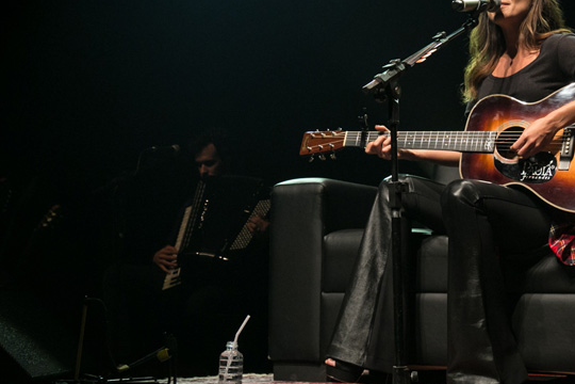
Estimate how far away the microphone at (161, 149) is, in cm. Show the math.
Opposite edges: (146, 151), (181, 148)
True size across the view ≈ 17.2 cm
Apparent size = √((181 - 146)² + (151 - 148)²) = 35 px
Focal length ≈ 710 px
Distance from the camera = focal length · true size / apparent size = 710 · 17.2 / 35 = 348.9 cm
